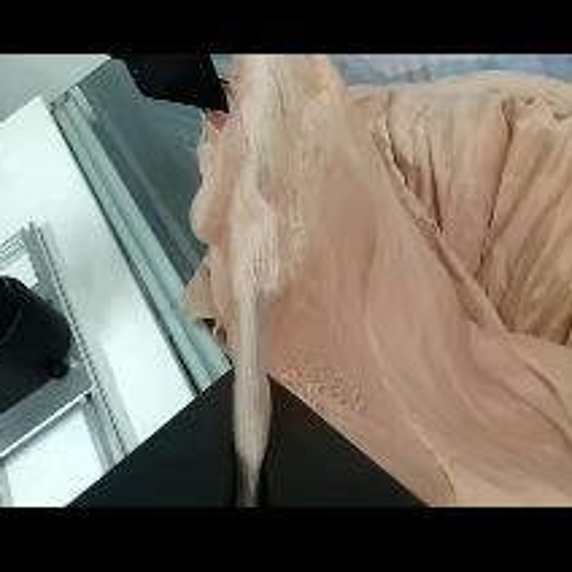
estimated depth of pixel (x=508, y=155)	19.2in.
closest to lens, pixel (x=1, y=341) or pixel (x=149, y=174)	Pixel (x=1, y=341).
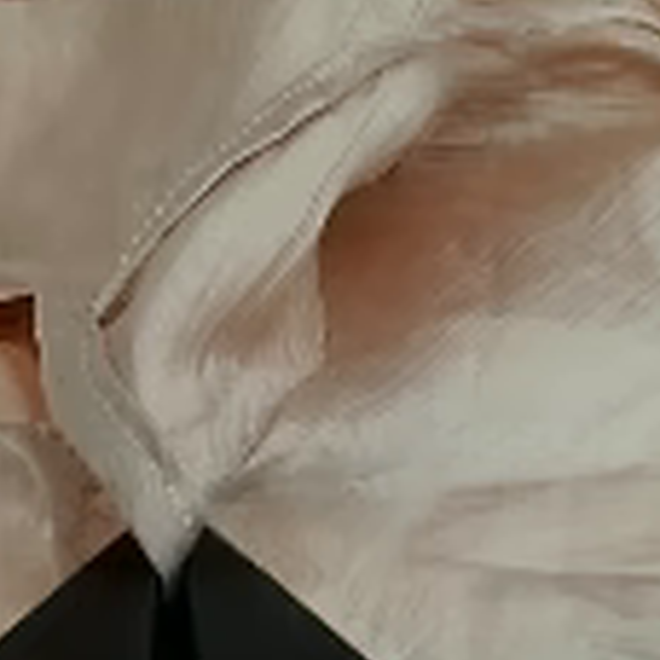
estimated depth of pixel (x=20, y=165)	13.9in.
